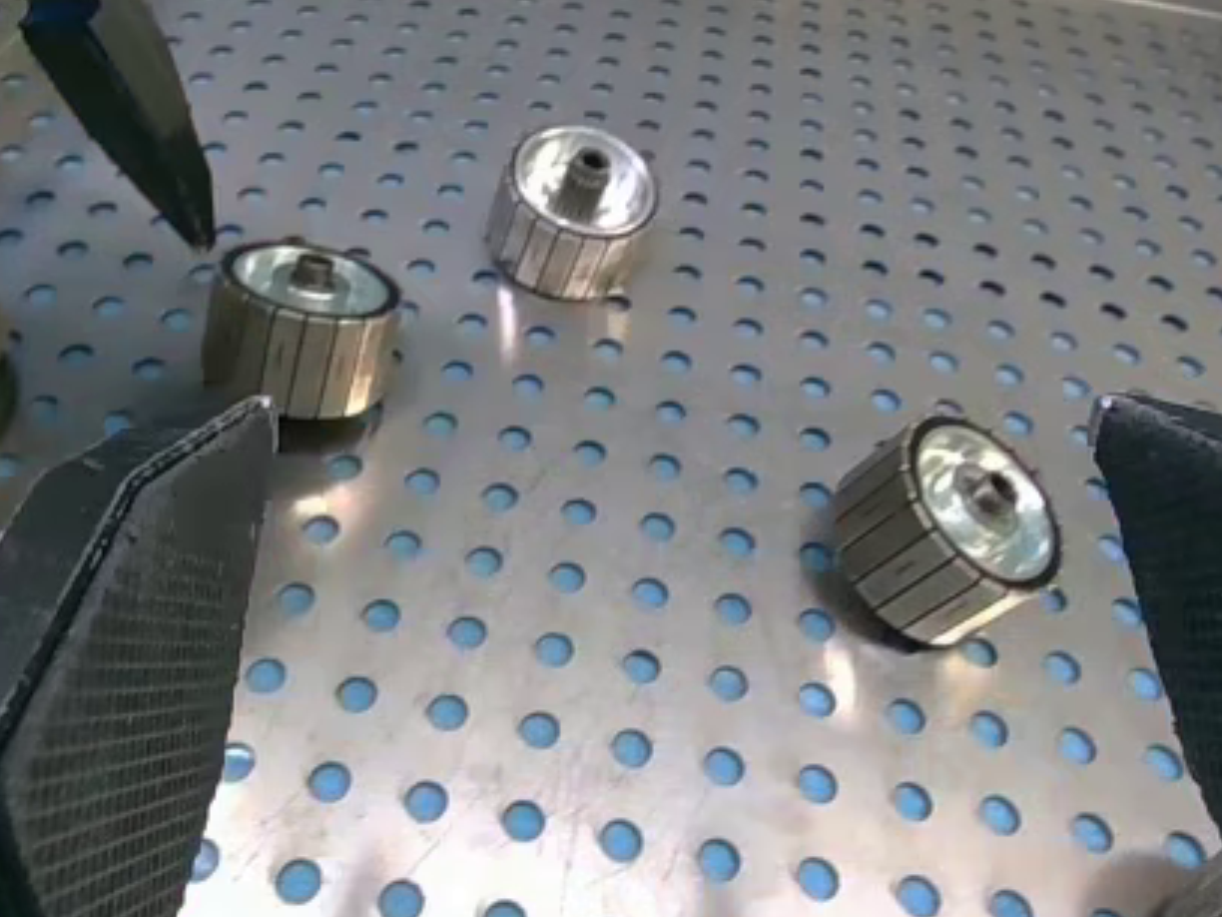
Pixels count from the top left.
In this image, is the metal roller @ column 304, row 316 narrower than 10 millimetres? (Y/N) N
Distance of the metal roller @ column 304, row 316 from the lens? The metal roller @ column 304, row 316 sits about 0.214 metres away.
